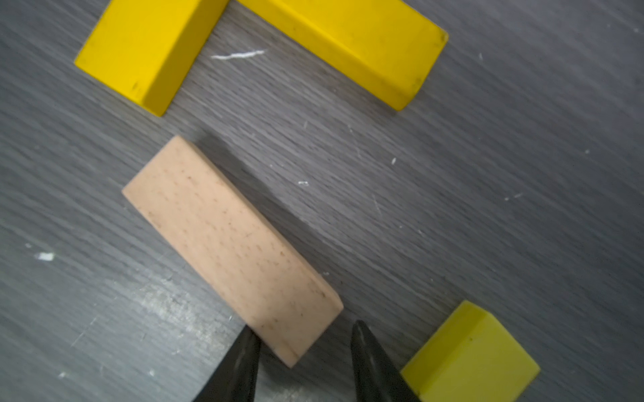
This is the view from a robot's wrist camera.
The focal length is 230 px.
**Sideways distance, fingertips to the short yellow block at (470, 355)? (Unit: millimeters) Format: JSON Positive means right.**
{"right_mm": 59}

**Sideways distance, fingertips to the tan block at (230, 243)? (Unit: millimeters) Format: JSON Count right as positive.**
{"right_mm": -31}

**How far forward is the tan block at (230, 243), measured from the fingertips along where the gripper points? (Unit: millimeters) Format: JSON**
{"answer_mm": 6}

